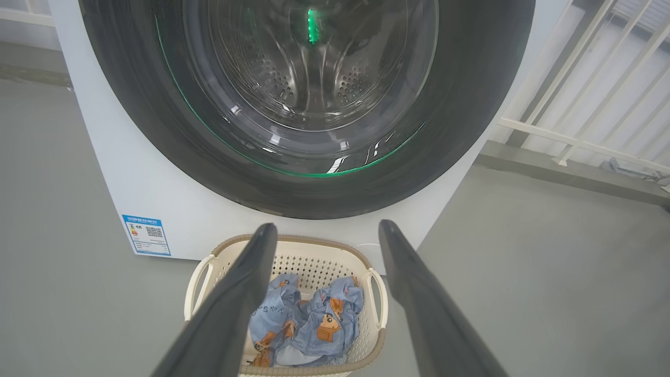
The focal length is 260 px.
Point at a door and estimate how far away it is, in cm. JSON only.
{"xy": [466, 125], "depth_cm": 34.0}
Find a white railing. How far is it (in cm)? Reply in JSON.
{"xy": [576, 141], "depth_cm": 126.2}
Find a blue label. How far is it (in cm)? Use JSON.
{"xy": [147, 234], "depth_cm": 47.7}
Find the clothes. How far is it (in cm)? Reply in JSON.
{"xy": [314, 325], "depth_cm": 44.7}
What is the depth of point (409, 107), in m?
0.36
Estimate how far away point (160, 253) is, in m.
0.51
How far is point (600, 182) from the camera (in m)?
1.25
